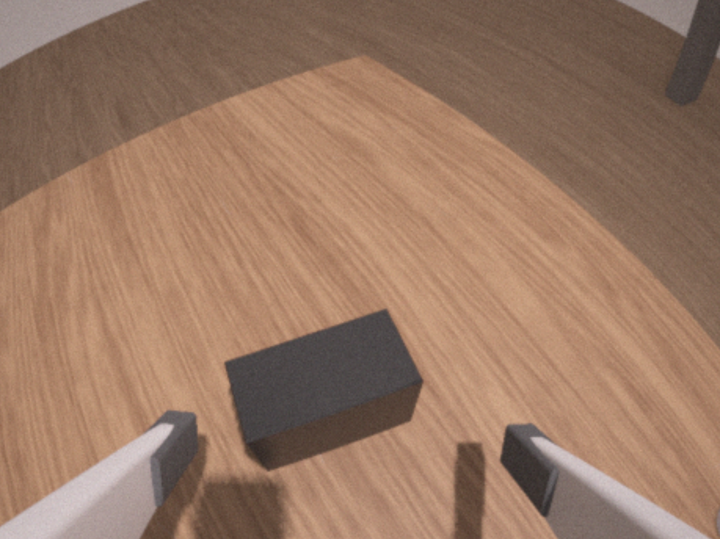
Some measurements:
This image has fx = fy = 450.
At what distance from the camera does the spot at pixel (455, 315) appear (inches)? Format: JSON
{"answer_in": 8.5}

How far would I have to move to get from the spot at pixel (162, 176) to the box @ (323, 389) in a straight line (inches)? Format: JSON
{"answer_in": 8.5}

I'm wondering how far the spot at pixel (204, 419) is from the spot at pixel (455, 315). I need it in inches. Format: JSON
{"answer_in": 5.0}

